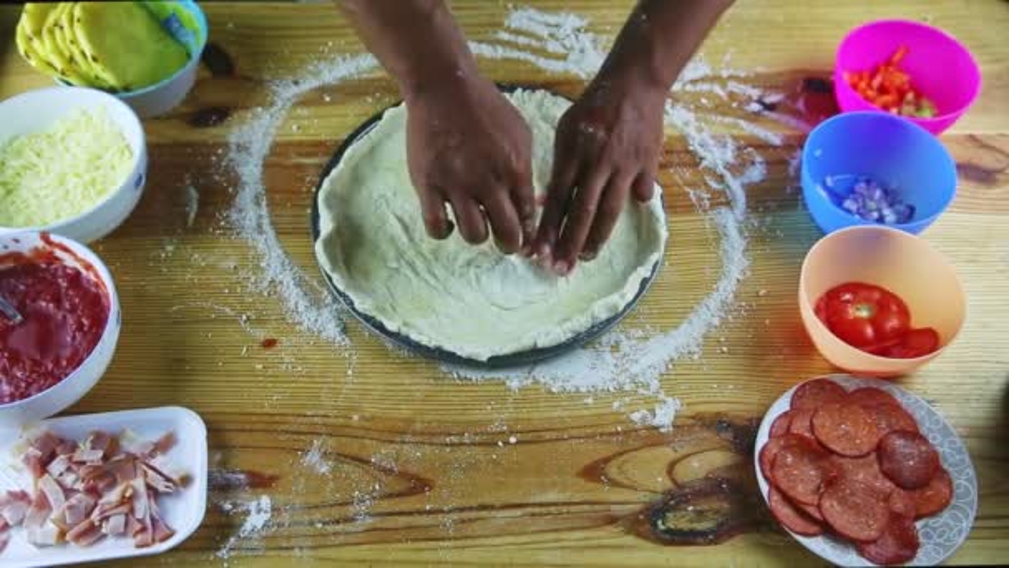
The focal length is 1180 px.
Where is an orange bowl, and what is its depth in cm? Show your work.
Location: (888, 273)
Opposite edges: (800, 276), (965, 306)
Size in the image = √((965 − 800)² + (306 − 276)²) = 168 px
Physical size ≈ 12.9 cm
Depth = focal length × physical size / size in the image = 1180 × 12.9 / 168 = 90.6 cm
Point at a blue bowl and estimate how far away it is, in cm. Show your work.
Location: (878, 163)
Opposite edges: (802, 163), (955, 173)
Size in the image = √((955 − 802)² + (173 − 163)²) = 153 px
Physical size ≈ 12.7 cm
Depth = focal length × physical size / size in the image = 1180 × 12.7 / 153 = 97.9 cm
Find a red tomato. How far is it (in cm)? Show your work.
Location: (863, 314)
Opposite edges: (817, 306), (910, 323)
Size in the image = √((910 − 817)² + (323 − 306)²) = 95 px
Physical size ≈ 7.3 cm
Depth = focal length × physical size / size in the image = 1180 × 7.3 / 95 = 90.7 cm
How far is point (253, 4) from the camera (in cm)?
112.4
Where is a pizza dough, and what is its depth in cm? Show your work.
Location: (462, 269)
Opposite edges: (319, 223), (638, 289)
Size in the image = √((638 − 319)² + (289 − 223)²) = 326 px
Physical size ≈ 25.8 cm
Depth = focal length × physical size / size in the image = 1180 × 25.8 / 326 = 93.4 cm
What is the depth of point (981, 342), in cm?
92.1
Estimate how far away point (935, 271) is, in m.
0.91
